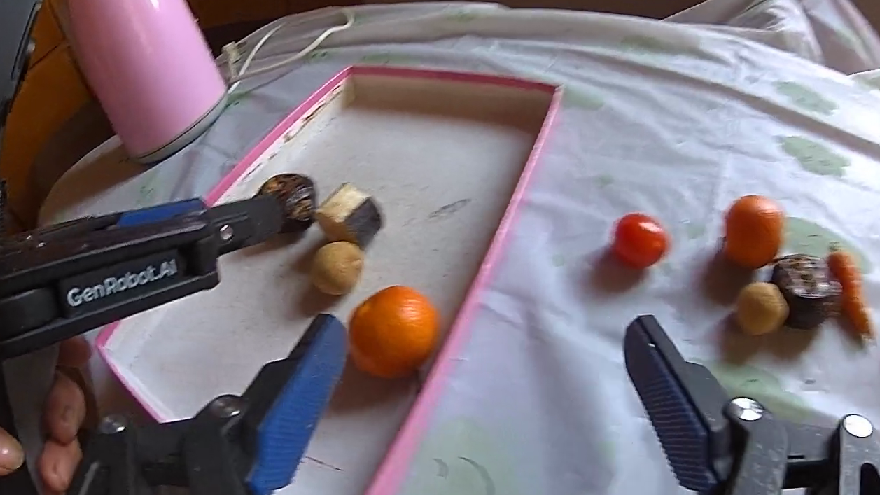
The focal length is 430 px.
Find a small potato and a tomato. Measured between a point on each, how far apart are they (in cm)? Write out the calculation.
Small potato: pixel (337, 264), depth ≈ 20.1 cm
Tomato: pixel (640, 242), depth ≈ 20.3 cm
Gap in the image plane ≈ 15.0 cm
Depth gap = 20.3 − 20.1 = 0.2 cm
Total distance = √(gap in the image plane² + depth gap²) = √(15.0² + 0.2²) = 15.0 cm
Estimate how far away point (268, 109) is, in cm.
38.4
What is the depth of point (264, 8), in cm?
121.8
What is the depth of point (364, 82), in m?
0.35
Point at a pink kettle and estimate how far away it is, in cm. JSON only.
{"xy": [135, 36], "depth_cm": 29.0}
